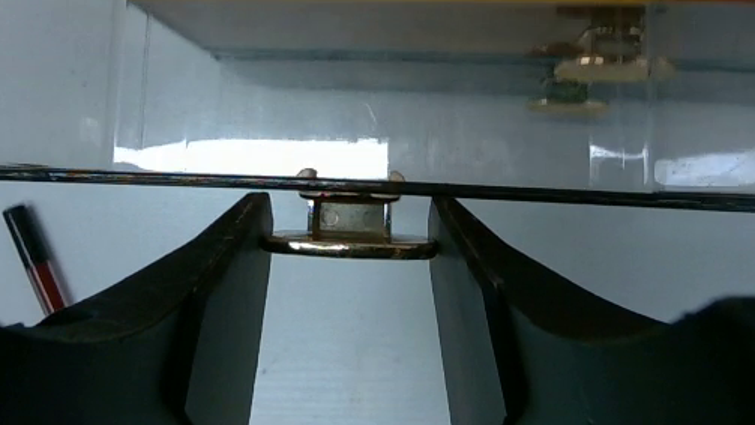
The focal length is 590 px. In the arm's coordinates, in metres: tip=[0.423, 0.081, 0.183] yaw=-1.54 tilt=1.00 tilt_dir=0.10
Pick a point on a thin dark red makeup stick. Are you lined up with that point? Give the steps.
Thin dark red makeup stick: at (18, 217)
Going straight down, the gripper lands at: (349, 208)
Offset right in the image ≈ -0.221 m
Offset up in the image ≈ -0.004 m
Image right, in the arm's axes = (cos(yaw), sin(yaw)) = (cos(-1.54), sin(-1.54)) = (0.031, -1.000)
Image up, in the arm's axes = (-sin(yaw), cos(yaw)) = (1.000, 0.031)
Move = offset right × image right + offset up × image up = -0.221 × (0.031, -1.000) + (-0.004) × (1.000, 0.031) = (-0.011, 0.221) m
New position = tip + move = (0.423, 0.081) + (-0.011, 0.221) = (0.412, 0.302) m
Length of the move = √((-0.011)² + 0.221²) = 0.221 m
Lined up (within 0.02 m)? 0.221 ≥ 0.02, so no
